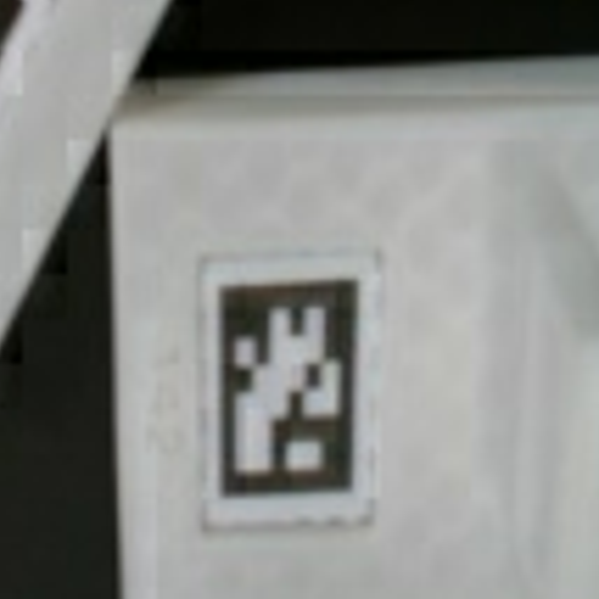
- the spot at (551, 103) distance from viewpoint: 12.4cm
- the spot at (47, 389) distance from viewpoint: 14.1cm
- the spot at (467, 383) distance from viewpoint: 13.2cm
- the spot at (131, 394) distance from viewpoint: 12.8cm
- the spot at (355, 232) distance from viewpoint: 12.5cm
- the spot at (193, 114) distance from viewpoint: 12.1cm
